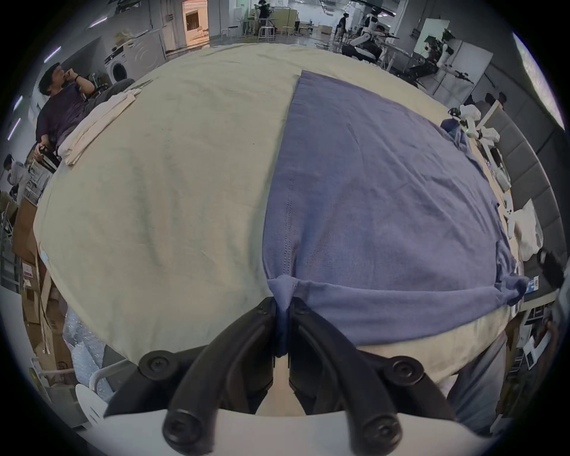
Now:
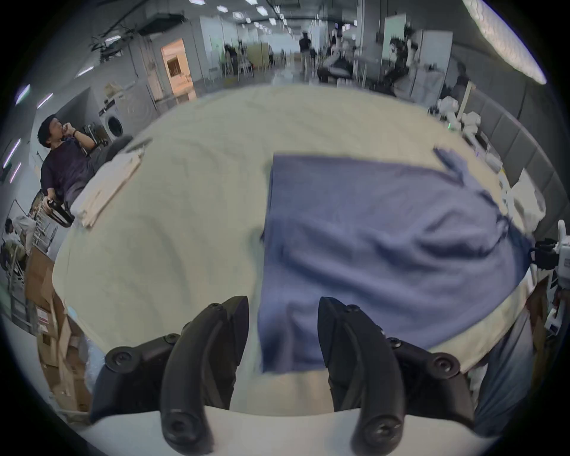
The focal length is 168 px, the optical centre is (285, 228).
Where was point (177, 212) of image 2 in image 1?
[159, 144]
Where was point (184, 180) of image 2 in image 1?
[175, 113]
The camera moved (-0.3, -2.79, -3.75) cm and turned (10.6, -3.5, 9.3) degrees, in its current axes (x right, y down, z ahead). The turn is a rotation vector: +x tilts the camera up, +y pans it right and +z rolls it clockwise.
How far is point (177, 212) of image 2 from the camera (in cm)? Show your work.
Same point in image 1: (159, 144)
Lens distortion: too large to triangulate
Estimated depth ≈ 23.3 cm
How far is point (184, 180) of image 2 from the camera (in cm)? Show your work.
Same point in image 1: (175, 113)
Lens distortion: too large to triangulate
Estimated depth ≈ 27.5 cm
